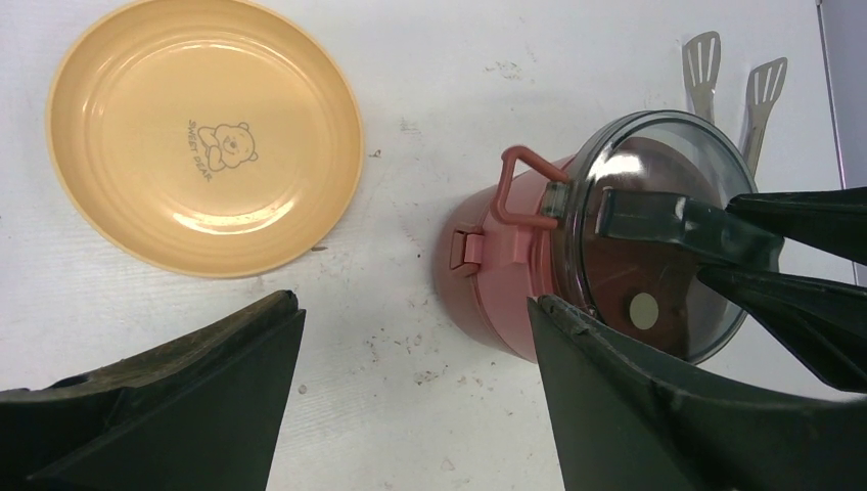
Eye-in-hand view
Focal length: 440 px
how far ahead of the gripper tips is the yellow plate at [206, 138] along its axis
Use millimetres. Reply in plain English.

Depth-wise, along the approach, the yellow plate at [206, 138] lies in front of the fingers by 184 mm.

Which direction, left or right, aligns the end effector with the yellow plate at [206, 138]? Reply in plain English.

With the gripper as reference, the yellow plate at [206, 138] sits to the left.

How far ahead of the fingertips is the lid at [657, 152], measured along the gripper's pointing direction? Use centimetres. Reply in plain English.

The along-axis distance from the fingertips to the lid at [657, 152] works out to 11.4 cm.

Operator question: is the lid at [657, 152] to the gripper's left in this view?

No

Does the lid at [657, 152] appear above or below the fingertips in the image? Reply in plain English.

The lid at [657, 152] appears above the fingertips in the image.

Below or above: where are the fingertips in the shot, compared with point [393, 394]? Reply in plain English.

The fingertips appear above point [393, 394] in the shot.

